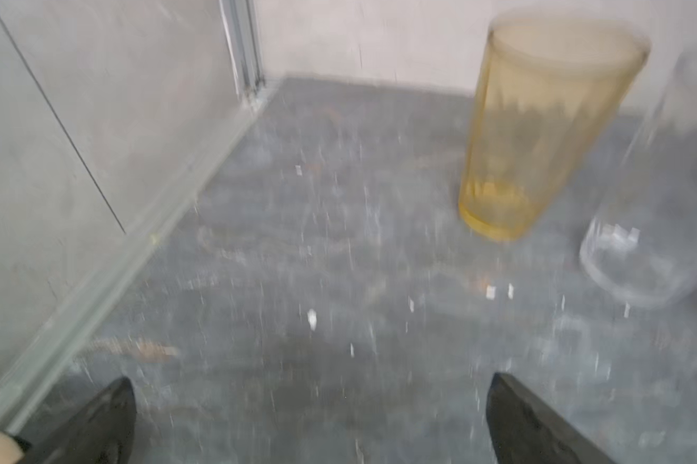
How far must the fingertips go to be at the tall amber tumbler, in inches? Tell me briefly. 8.1 inches.
